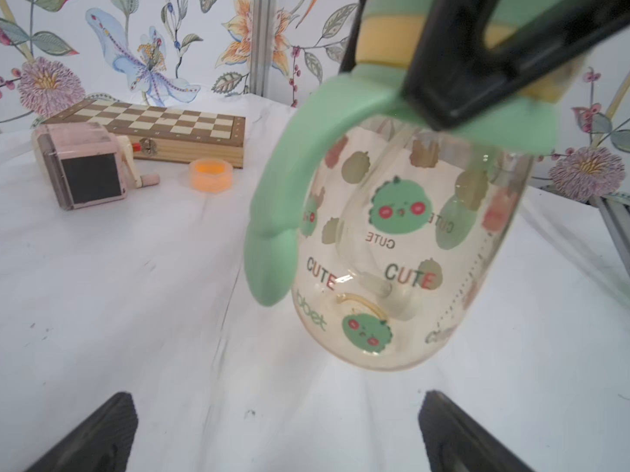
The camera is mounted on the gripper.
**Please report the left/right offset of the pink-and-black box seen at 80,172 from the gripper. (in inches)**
7.0 inches to the left

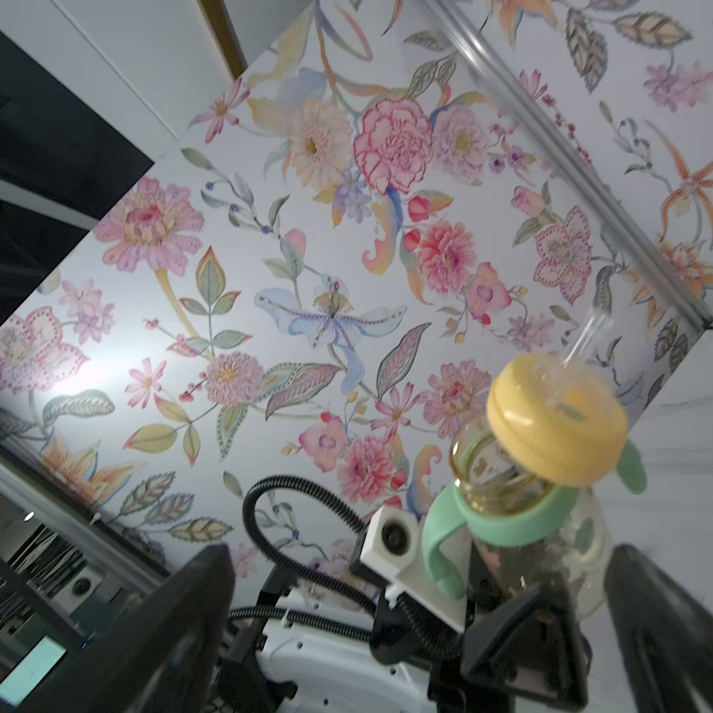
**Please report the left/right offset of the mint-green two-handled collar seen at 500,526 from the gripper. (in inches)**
1.4 inches to the right

